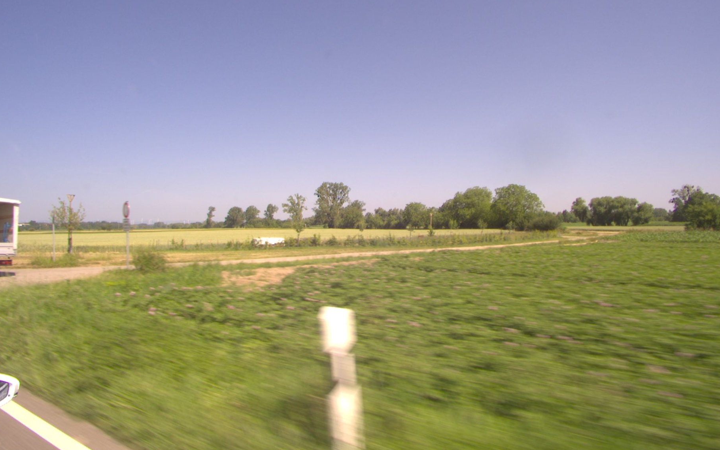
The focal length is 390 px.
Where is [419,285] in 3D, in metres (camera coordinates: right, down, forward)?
(1.48, 1.44, 9.66)

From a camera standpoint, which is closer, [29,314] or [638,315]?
[29,314]

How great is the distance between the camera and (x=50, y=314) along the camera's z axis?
5653 millimetres

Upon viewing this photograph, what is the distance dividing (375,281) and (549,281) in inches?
225

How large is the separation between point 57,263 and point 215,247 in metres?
18.5

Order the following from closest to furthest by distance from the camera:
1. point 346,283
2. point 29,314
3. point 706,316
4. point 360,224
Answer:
point 29,314
point 706,316
point 346,283
point 360,224

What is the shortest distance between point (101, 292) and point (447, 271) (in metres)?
10.5

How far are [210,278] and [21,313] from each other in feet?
26.6

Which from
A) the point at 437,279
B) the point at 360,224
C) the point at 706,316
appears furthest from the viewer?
the point at 360,224

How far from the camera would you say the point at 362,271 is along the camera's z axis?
13.3 metres

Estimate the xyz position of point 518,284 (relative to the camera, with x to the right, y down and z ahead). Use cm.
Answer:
(456, 166, 1112)

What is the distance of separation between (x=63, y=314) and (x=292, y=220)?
118 feet

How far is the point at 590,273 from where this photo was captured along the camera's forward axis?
14566 mm

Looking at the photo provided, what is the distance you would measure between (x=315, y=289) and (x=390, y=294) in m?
2.06

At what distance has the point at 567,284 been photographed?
11767mm

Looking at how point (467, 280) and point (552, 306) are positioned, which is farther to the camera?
point (467, 280)

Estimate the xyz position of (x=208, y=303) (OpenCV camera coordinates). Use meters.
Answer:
(-2.98, 1.48, 7.66)

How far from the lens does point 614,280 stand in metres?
13.0

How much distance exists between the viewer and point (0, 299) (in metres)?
7.46

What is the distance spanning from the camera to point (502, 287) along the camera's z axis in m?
10.3

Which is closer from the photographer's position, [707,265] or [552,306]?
[552,306]

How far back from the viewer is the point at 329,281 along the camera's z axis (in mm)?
10257

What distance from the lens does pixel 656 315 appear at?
23.1 ft
